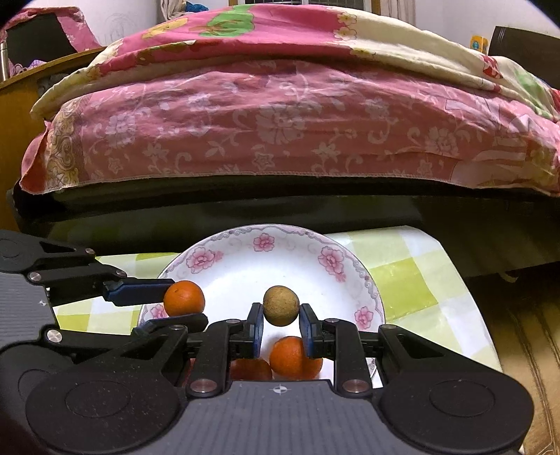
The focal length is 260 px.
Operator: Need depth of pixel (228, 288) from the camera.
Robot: 8.6 in
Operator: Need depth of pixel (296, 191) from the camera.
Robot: 9.5 in
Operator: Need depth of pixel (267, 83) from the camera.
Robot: 7.9 in
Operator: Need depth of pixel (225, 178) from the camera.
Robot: 9.4 in
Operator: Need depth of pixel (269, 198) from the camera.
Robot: 9.4 in
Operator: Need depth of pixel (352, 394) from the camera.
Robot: 2.0 in
